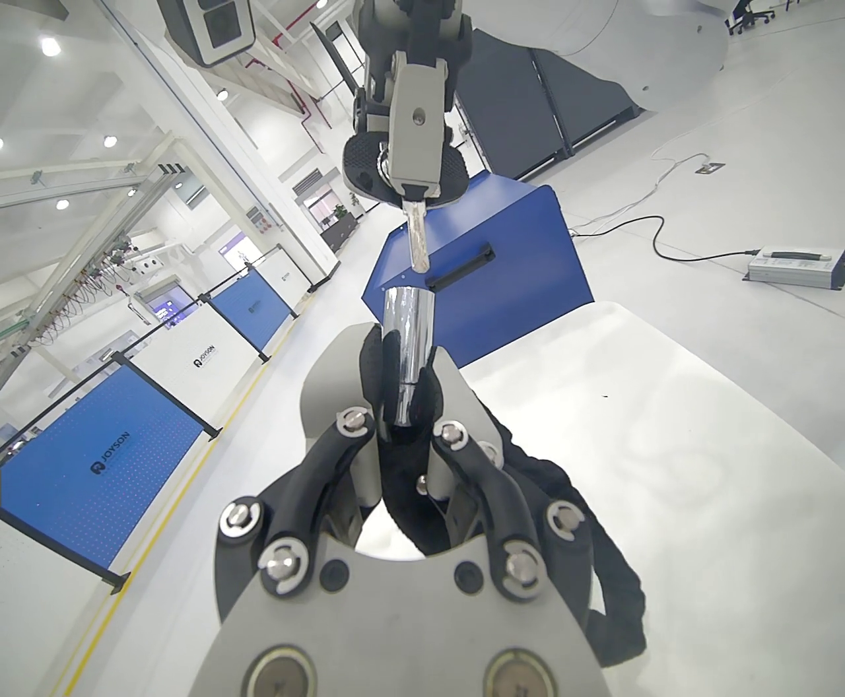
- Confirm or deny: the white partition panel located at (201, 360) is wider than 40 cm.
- Yes.
